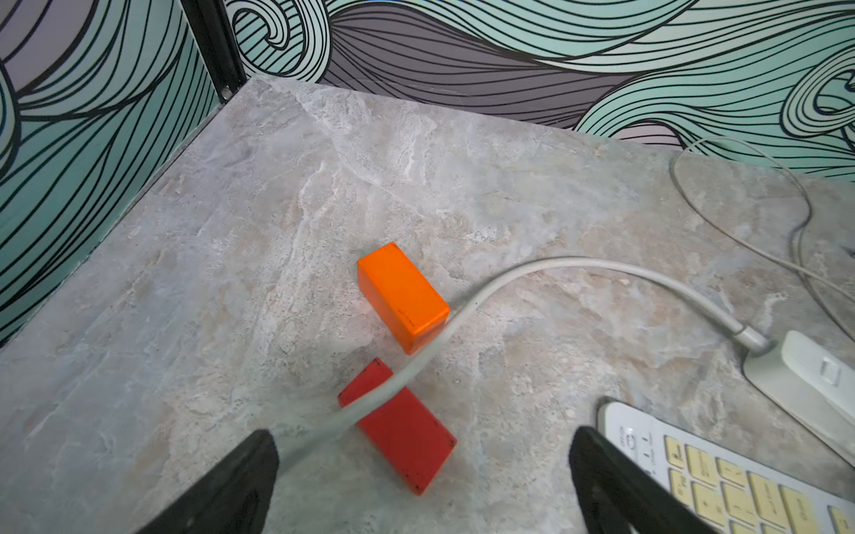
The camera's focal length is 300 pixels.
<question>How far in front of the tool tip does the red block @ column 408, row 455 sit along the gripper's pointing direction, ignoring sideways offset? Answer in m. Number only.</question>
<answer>0.032</answer>
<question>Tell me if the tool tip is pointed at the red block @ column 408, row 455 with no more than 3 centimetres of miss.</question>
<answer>Nope</answer>
